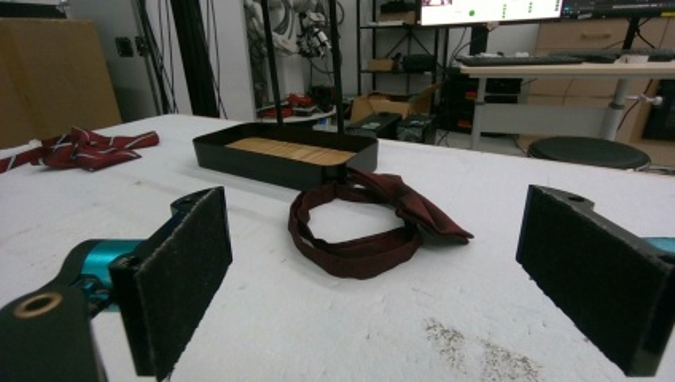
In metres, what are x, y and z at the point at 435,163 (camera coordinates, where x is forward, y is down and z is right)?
(0.383, -0.030, 0.108)

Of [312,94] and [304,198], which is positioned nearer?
[304,198]

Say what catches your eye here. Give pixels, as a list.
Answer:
- plain dark bow tie [374, 218]

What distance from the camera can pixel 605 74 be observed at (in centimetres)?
116.0

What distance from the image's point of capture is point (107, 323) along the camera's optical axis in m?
0.183

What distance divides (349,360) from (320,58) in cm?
322.0

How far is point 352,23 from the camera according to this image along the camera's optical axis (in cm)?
312.6

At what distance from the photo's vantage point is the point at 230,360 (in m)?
0.157

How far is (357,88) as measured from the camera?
10.889 feet

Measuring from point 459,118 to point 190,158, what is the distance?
2648 millimetres

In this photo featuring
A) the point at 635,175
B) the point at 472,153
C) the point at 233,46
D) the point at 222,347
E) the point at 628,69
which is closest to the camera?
the point at 222,347

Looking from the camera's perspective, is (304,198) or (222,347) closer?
(222,347)

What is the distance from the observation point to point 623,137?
1996mm

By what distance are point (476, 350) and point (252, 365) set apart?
102 mm

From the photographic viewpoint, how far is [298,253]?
233mm

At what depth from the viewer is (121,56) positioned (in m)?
2.029

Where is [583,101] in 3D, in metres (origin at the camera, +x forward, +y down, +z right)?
(1.988, -0.517, 1.425)

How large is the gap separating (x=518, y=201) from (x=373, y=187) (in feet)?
0.408
